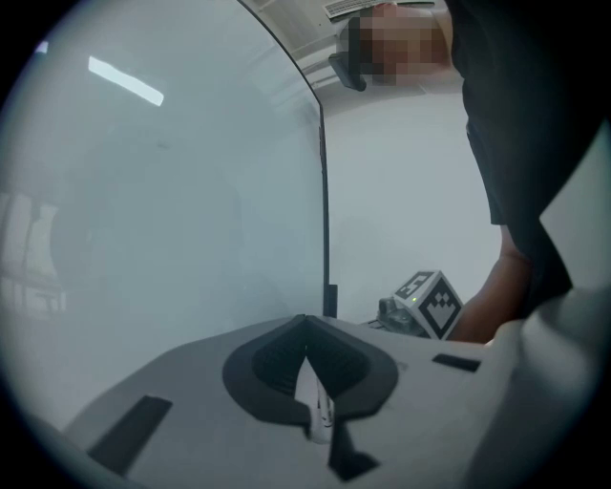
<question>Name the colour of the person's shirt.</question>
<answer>Black</answer>
<question>What distance is point (x=288, y=151) from the camera at, in cm?</question>
<answer>20.3 cm.</answer>
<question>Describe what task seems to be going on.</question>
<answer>Someone seems to be operating a hand-held gripper device next to a large whiteboard.</answer>
<question>What's the depth of point (x=382, y=294) in this frame, in cm?</question>
<answer>66.5 cm.</answer>
<question>Please report the distance between the lens and the black frame strip near (x=324, y=221). (in cm)</question>
<answer>28.9 cm.</answer>
<question>Compared to the whiteboard near (x=172, y=211), how much farther from the lens is point (x=428, y=189), in cm?</question>
<answer>57.3 cm.</answer>
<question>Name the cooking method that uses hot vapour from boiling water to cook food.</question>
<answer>Steaming</answer>
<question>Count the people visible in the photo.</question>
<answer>One person</answer>
